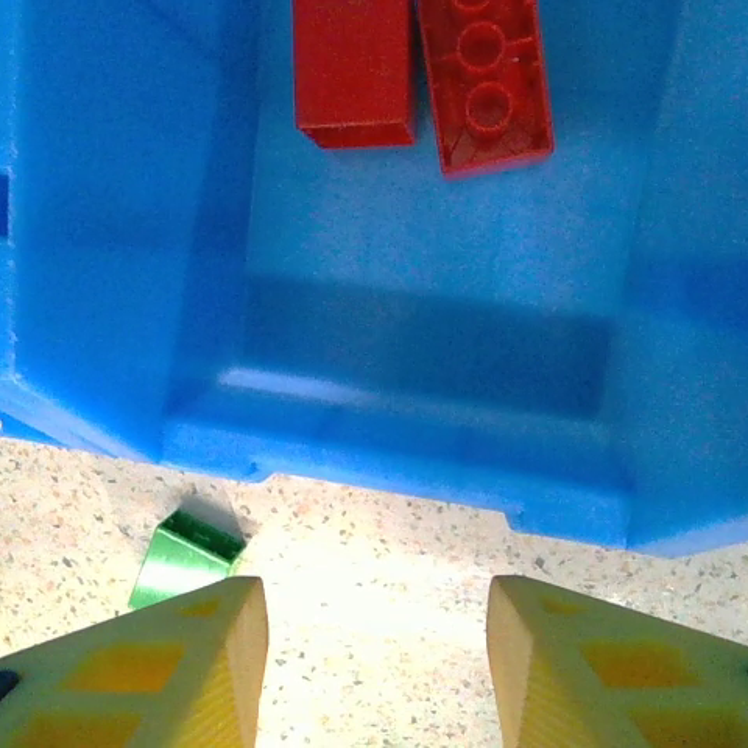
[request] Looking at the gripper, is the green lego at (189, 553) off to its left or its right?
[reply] left
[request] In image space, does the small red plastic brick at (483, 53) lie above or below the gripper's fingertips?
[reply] above
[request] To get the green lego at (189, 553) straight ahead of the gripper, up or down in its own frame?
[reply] down
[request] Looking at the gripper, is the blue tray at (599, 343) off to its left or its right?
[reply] right
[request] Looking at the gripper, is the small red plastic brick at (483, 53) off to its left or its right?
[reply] right
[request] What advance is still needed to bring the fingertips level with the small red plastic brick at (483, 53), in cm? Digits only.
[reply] 12.7
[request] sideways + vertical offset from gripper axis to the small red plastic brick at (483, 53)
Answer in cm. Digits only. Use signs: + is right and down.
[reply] (3.1, -7.9)
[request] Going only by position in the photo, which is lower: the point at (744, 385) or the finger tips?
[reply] the finger tips
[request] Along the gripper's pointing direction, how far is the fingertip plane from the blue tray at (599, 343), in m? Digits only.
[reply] 0.115
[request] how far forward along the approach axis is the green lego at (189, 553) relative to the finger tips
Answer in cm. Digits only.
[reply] 10.3
